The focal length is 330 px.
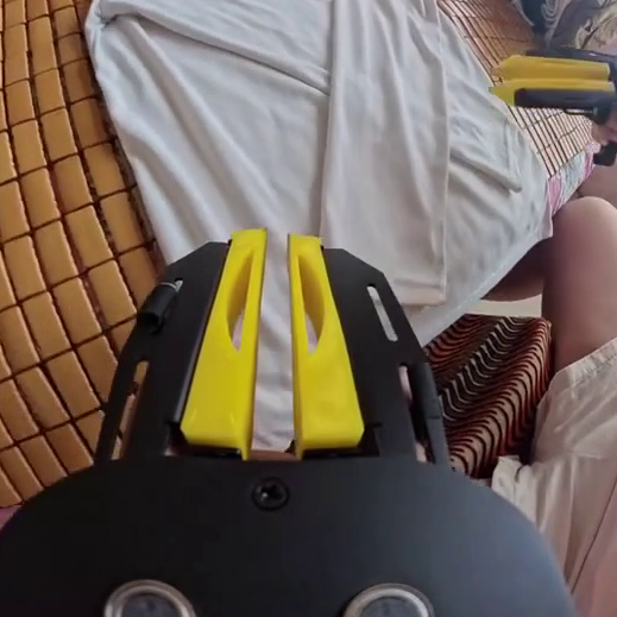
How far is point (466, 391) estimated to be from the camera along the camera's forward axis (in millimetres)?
391

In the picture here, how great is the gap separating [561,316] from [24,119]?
2.179 feet

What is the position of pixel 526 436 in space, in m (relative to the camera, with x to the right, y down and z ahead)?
(0.267, 0.172, 0.364)

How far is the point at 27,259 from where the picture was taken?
17.9cm

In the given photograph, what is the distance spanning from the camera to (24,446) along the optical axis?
176 millimetres

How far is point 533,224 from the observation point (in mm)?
370

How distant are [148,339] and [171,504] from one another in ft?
0.138

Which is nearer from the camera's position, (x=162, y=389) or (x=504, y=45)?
(x=162, y=389)

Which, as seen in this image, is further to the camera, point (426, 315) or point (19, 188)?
point (426, 315)

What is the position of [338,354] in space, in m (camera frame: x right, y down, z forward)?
(0.007, 0.011, 0.082)

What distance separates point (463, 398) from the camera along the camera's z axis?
1.264ft

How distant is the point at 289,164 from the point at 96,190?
5.84 inches

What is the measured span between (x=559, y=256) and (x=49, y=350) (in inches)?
25.91

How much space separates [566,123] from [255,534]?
792 millimetres

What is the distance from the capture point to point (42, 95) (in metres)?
0.173

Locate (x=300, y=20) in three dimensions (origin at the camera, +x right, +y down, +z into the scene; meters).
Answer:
(-0.004, -0.281, 0.251)

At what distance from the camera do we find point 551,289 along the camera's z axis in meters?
0.466

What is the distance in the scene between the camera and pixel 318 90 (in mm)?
254

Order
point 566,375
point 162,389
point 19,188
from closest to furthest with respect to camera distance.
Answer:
point 162,389, point 19,188, point 566,375

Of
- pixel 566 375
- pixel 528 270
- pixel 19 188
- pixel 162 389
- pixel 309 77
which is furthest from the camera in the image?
pixel 528 270

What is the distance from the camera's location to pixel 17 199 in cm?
17.4

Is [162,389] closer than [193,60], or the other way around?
[162,389]

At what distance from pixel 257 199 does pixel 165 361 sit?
182mm
